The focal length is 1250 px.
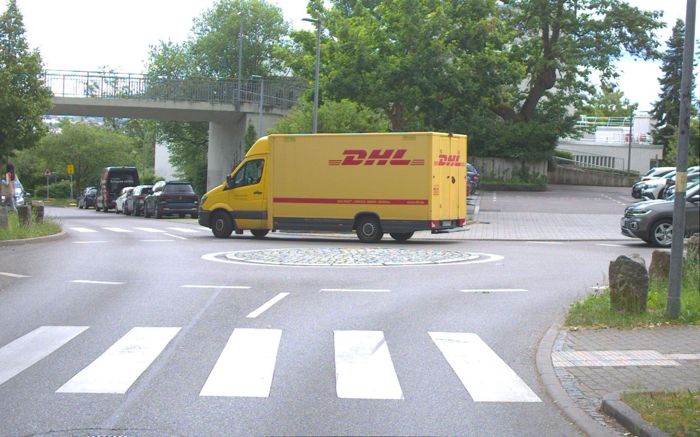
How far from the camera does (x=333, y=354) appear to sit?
11321 millimetres

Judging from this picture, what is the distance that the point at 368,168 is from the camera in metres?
30.4

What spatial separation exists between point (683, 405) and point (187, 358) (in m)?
4.38

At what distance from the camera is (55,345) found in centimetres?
1153

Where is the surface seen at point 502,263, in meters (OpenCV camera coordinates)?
(2.83, 0.90, 22.91)

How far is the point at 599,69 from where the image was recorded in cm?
6951

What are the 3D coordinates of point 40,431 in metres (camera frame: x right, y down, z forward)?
(-1.90, 1.33, 7.71)

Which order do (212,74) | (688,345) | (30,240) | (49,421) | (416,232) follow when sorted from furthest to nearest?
1. (212,74)
2. (416,232)
3. (30,240)
4. (688,345)
5. (49,421)

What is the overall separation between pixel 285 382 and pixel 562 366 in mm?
2487

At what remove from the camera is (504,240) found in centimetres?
3122

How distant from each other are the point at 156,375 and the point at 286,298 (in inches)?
247

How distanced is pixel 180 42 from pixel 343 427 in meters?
63.7

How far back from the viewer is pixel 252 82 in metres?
61.1

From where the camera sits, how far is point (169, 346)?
11.6m

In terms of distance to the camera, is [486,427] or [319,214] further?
[319,214]

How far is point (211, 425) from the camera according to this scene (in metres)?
8.03

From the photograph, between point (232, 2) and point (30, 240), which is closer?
point (30, 240)

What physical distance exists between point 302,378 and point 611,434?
2910mm

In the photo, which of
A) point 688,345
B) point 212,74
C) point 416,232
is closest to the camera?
point 688,345

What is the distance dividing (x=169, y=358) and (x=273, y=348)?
118 cm

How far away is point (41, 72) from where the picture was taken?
40559 millimetres

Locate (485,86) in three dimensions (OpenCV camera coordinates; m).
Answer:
(4.35, -4.03, 39.61)

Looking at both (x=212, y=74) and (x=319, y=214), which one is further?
(x=212, y=74)
